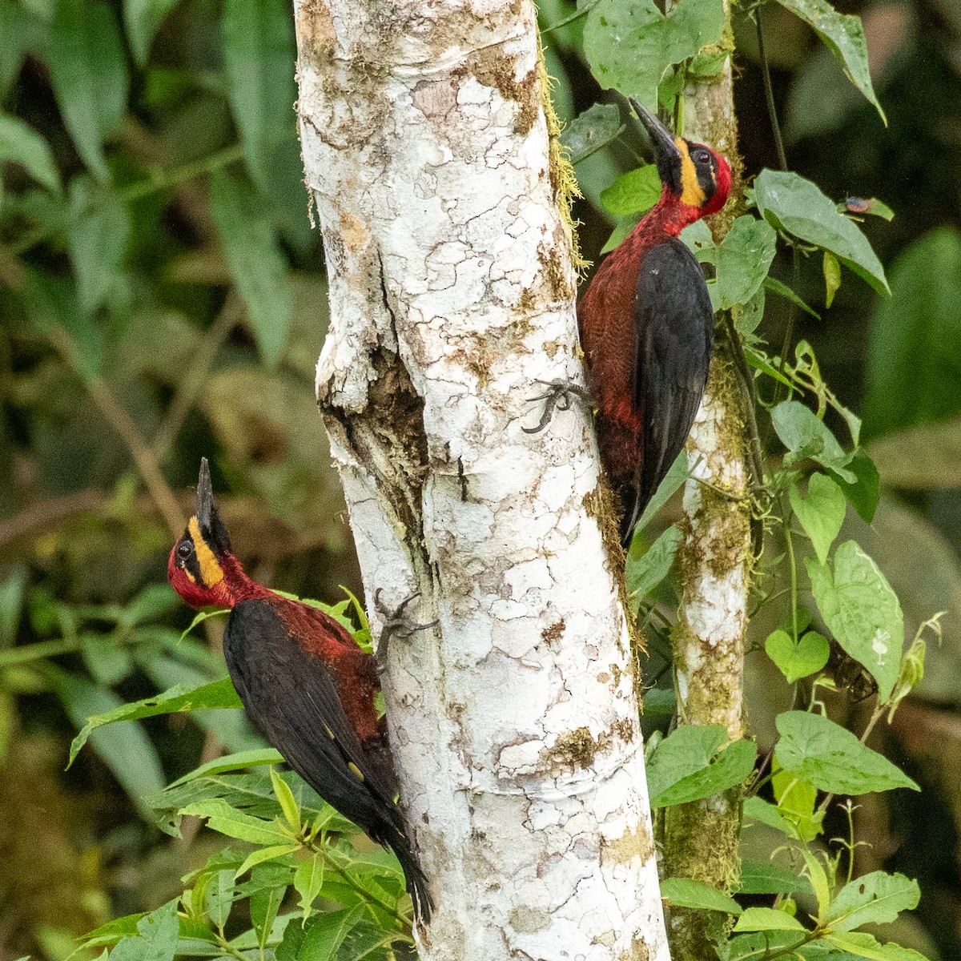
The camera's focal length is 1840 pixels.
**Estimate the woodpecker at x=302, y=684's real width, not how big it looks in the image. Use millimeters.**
80 mm

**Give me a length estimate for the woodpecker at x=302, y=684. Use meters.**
0.320 m

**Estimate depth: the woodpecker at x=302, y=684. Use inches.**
45.7 in

